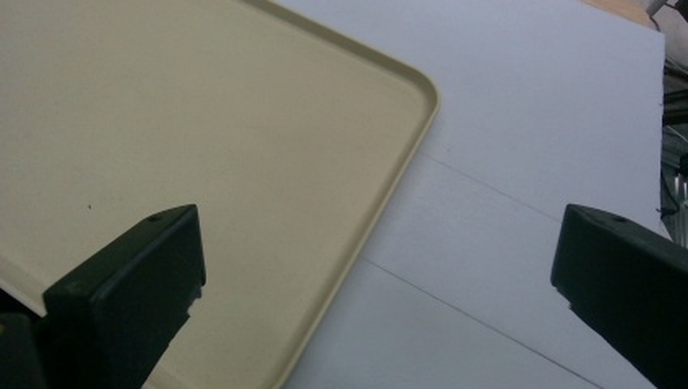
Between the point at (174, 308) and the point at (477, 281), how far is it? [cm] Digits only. 19
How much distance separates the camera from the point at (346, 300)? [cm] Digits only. 20
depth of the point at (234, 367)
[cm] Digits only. 18
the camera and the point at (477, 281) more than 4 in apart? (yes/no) Yes.
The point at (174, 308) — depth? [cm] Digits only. 8
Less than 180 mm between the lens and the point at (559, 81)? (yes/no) No.
